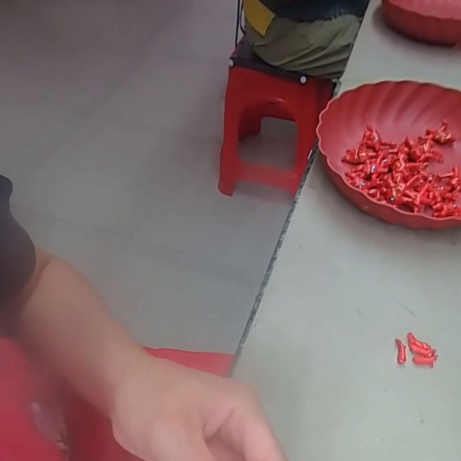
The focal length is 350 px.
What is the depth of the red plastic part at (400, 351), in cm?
33.0
